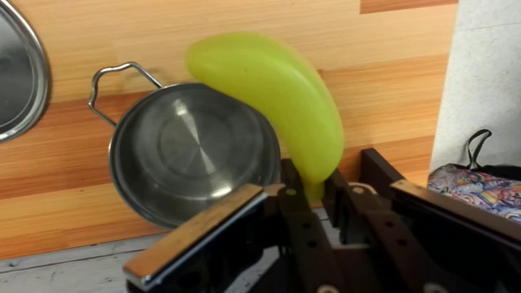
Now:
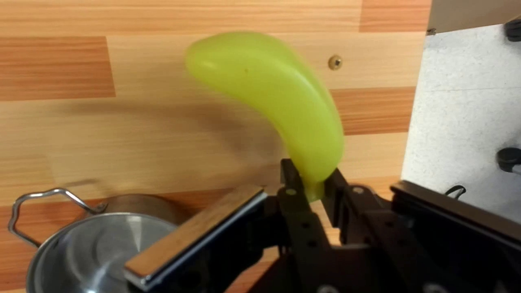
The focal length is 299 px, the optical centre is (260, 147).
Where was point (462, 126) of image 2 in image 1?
[487, 67]
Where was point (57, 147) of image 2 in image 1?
[120, 36]
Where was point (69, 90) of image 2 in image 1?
out of view
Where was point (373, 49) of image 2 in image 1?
out of view
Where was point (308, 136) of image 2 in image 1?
moved
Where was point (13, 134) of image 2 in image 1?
[80, 23]
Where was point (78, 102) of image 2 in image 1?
out of view
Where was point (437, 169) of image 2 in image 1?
[461, 114]
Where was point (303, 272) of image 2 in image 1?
on the gripper
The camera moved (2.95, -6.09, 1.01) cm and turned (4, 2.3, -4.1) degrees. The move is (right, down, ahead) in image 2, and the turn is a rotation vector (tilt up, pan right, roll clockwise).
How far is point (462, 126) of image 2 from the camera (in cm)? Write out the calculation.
In image 1: (487, 67)
Lens distortion: small
With the camera's turn undone = (487, 67) rotated by (-4, -2.3, 4.1) degrees = (470, 106)
Disparity in y = 106 - 126 = -20 px
Pixels from centre = 106 - 147 = -41 px
Depth = (focal length · move down - pixels from centre · move ahead) / disparity = (299 · (-6.09) - (-41) · 1.01) / (-20) = (-1820.91 - (-41.41)) / (-20) = -1779.5 / (-20) = 89.0 cm
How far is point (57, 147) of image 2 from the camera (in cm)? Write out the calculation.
In image 1: (120, 36)
Lens distortion: small
With the camera's turn undone = (120, 36) rotated by (-4, -2.3, 4.1) degrees = (116, 47)
Disparity in y = 47 - 147 = -100 px
Pixels from centre = 47 - 147 = -100 px
Depth = (focal length · move down - pixels from centre · move ahead) / disparity = (299 · (-6.09) - (-100) · 1.01) / (-100) = (-1820.91 - (-101)) / (-100) = -1719.91 / (-100) = 17.2 cm
